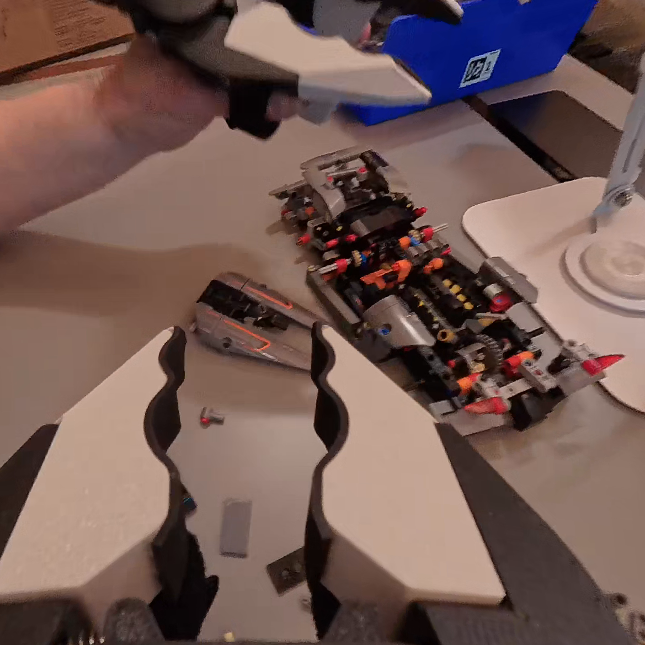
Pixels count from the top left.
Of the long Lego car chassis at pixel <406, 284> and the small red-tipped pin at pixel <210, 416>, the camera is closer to the small red-tipped pin.
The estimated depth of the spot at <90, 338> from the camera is 12.6 inches.
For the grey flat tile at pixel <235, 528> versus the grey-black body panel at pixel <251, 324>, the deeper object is the grey-black body panel.
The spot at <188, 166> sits 18.4 inches from the camera.
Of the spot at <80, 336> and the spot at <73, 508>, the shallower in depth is the spot at <73, 508>.
